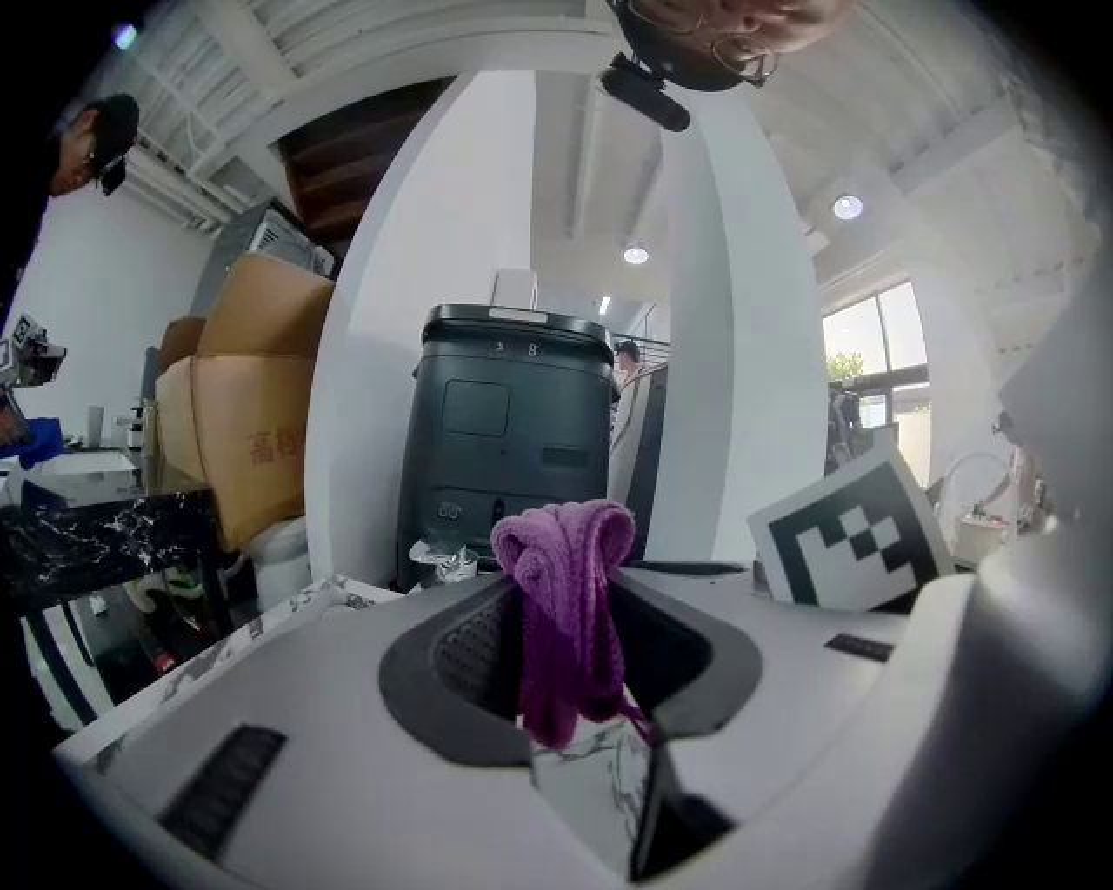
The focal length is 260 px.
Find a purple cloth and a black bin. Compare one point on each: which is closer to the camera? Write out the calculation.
Purple cloth: pixel (562, 551), depth ≈ 9.3 cm
Black bin: pixel (512, 393), depth ≈ 60.1 cm
Depths: 9.3 < 60.1
Closer to the camera: purple cloth
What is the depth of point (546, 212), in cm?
378.1
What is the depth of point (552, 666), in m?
0.083
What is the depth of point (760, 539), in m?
0.083
